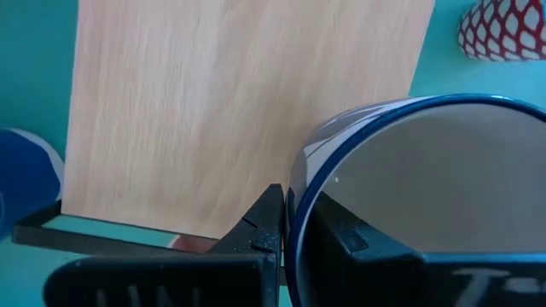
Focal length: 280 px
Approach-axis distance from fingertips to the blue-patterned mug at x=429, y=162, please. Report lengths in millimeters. 5 millimeters more.
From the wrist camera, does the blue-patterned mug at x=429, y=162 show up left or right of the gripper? I'm going with right.
